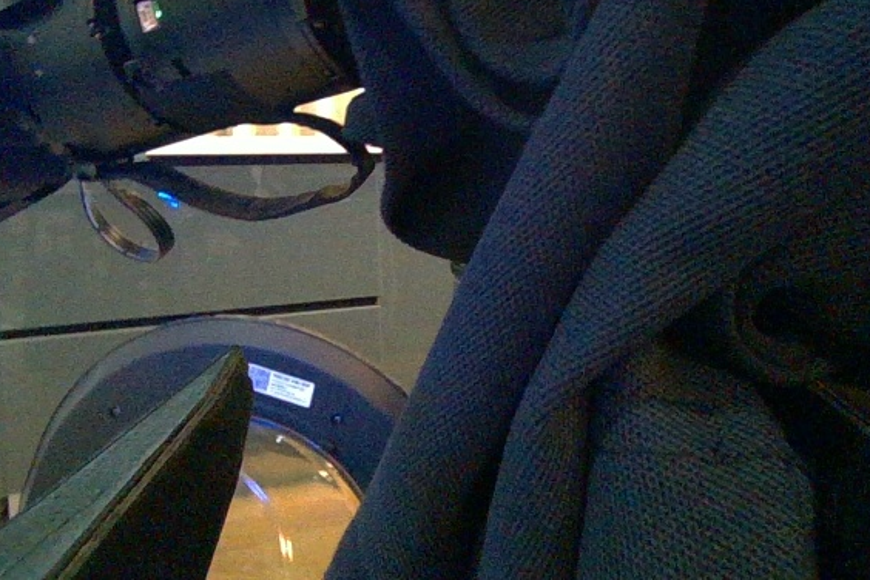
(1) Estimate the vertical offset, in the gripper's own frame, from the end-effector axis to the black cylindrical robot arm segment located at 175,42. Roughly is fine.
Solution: That's 4 centimeters up, gripper frame.
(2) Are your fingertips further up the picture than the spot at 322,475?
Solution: Yes.
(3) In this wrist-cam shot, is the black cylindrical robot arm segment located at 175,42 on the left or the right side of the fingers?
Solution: I'm going with left.
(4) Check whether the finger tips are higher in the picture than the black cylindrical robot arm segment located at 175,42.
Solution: No.
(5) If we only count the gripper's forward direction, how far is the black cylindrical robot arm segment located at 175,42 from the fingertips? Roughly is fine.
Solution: 6 centimeters.
